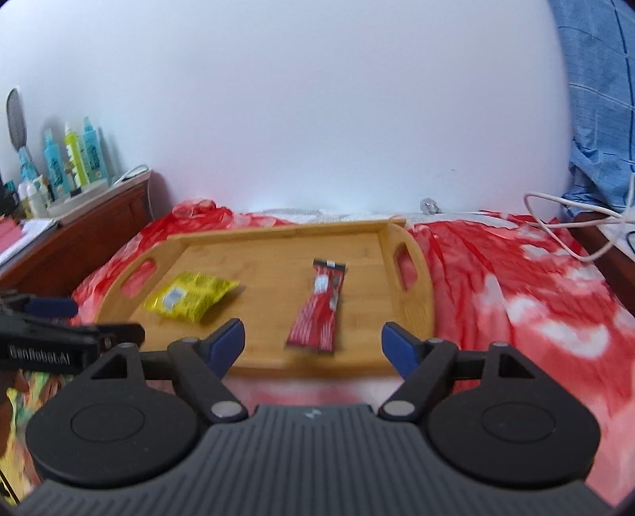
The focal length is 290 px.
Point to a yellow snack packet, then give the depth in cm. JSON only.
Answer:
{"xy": [191, 296], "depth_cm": 29.6}

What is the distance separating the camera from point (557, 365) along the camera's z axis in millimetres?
179

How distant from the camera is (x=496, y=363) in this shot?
2.77 inches

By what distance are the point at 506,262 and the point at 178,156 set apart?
0.705 m

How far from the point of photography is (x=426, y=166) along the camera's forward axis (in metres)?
0.520

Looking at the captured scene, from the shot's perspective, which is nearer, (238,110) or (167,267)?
(167,267)

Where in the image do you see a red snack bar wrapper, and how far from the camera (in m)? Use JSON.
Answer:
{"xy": [320, 308], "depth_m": 0.257}

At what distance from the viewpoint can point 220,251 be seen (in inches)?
16.67

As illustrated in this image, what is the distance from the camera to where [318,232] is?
1.395 ft

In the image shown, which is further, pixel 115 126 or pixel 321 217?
pixel 115 126

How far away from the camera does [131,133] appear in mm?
635

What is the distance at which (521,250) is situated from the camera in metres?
0.357

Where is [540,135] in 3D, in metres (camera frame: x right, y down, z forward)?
(0.438, -0.226, 0.413)

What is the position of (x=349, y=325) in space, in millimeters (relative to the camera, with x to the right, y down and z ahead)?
(32, 65, 261)

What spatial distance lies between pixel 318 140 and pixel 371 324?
1.351ft

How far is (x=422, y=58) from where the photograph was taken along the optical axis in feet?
1.376

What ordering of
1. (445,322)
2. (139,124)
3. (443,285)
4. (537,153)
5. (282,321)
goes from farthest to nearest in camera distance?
(139,124) → (537,153) → (443,285) → (282,321) → (445,322)

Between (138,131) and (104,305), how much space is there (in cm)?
55.8

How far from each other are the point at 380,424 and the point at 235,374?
19.9 centimetres
